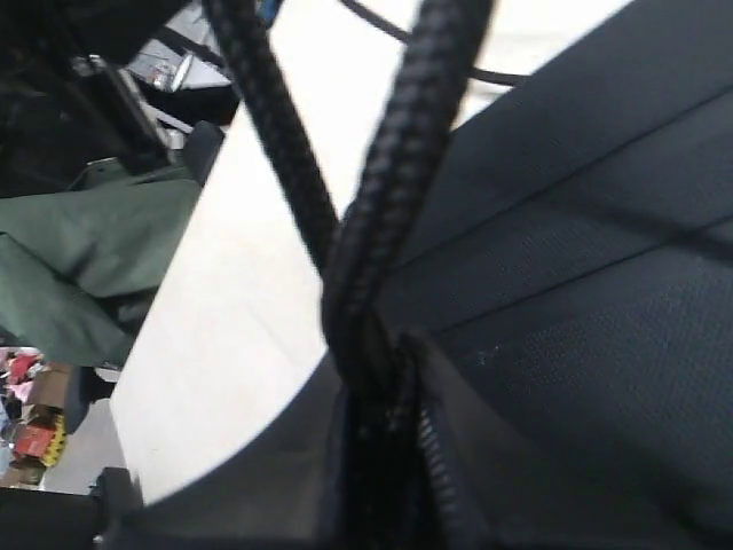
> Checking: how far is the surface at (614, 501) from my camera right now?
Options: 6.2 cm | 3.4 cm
6.2 cm
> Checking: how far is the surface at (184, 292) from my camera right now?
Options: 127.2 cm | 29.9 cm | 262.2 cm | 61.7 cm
61.7 cm
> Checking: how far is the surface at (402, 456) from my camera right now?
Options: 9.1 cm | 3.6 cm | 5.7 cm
9.1 cm
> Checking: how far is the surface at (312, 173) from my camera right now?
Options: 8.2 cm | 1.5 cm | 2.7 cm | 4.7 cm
8.2 cm
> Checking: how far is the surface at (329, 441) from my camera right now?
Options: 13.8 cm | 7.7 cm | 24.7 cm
7.7 cm
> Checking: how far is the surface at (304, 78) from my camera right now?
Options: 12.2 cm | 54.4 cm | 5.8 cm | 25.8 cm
54.4 cm
